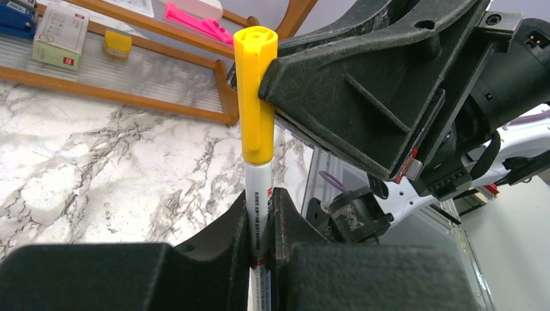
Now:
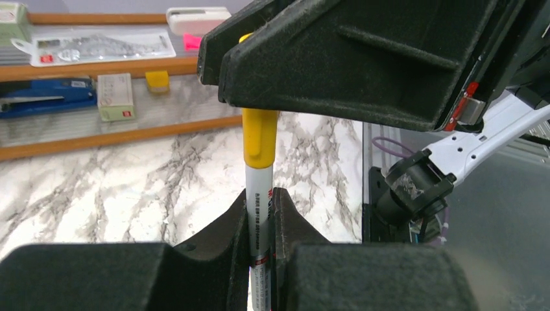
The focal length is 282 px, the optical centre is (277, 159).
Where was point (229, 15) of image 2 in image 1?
[220, 5]
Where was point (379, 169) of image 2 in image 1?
[319, 201]
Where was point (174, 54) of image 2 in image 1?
[151, 15]
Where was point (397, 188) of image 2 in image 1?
[338, 217]
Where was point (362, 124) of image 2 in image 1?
[312, 157]
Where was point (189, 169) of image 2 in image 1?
[125, 144]
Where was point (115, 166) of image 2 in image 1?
[31, 112]
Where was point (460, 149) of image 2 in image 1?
[401, 193]
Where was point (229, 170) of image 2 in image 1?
[170, 159]
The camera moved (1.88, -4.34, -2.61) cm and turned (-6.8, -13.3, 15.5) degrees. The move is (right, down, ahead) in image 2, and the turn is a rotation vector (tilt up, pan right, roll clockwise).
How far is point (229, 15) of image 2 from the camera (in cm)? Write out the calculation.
Match in image 1: (220, 5)
Lens distortion: small
With the camera's turn undone = (220, 5) rotated by (6.8, 13.3, -15.5) degrees = (239, -21)
Disparity in y = -21 − 15 = -36 px
Pixels from centre = -21 − 159 = -180 px
Depth = (focal length × move down − pixels from centre × move ahead) ÷ disparity = (282 × (-4.34) − (-180) × (-2.61)) ÷ (-36) = (-1223.88 − 469.8) ÷ (-36) = -1693.68 ÷ (-36) = 47.0 cm
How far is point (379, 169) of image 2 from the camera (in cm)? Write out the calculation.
Match in image 1: (319, 201)
Lens distortion: small
With the camera's turn undone = (319, 201) rotated by (6.8, 13.3, -15.5) degrees = (394, 147)
Disparity in y = 147 − 169 = -22 px
Pixels from centre = 147 − 159 = -12 px
Depth = (focal length × move down − pixels from centre × move ahead) ÷ disparity = (282 × (-4.34) − (-12) × (-2.61)) ÷ (-22) = (-1223.88 − 31.32) ÷ (-22) = -1255.2 ÷ (-22) = 57.1 cm
